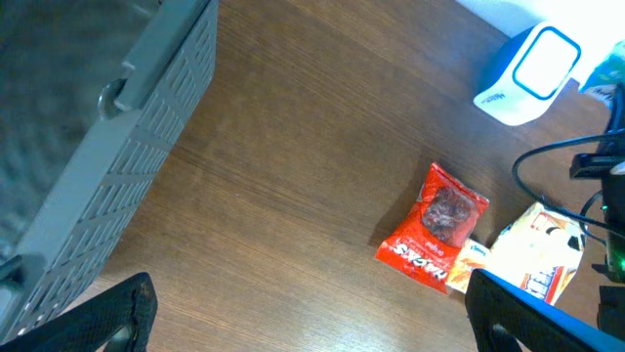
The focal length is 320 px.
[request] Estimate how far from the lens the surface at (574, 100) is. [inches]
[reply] 21.7
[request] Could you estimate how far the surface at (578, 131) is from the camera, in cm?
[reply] 55.1
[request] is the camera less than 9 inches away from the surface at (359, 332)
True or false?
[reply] False
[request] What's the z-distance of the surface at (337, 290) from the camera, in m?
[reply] 0.453
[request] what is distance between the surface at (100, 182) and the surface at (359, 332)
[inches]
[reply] 16.3
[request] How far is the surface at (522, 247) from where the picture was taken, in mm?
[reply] 475
